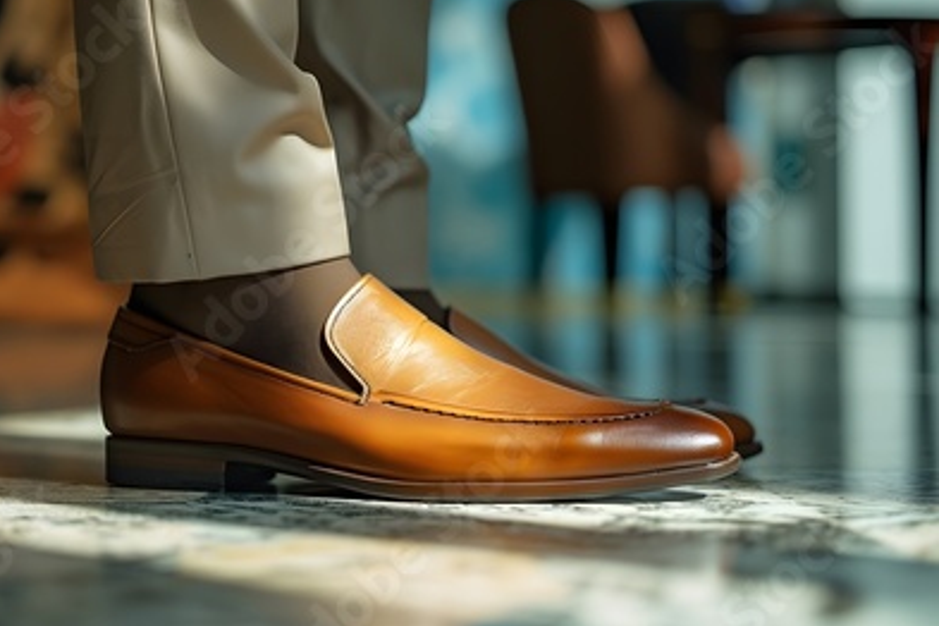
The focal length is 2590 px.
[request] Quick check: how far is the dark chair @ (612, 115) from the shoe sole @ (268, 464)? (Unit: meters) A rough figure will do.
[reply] The distance separating the dark chair @ (612, 115) and the shoe sole @ (268, 464) is roughly 3.22 meters.
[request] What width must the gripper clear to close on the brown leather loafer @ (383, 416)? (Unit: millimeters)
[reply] Side to side, the width of the brown leather loafer @ (383, 416) is about 95 millimeters.
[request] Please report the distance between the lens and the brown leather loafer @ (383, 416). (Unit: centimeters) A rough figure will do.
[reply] In camera coordinates, the brown leather loafer @ (383, 416) has a depth of 124 centimeters.
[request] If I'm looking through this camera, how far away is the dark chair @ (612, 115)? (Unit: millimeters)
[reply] The range from the camera to the dark chair @ (612, 115) is 4423 millimeters.
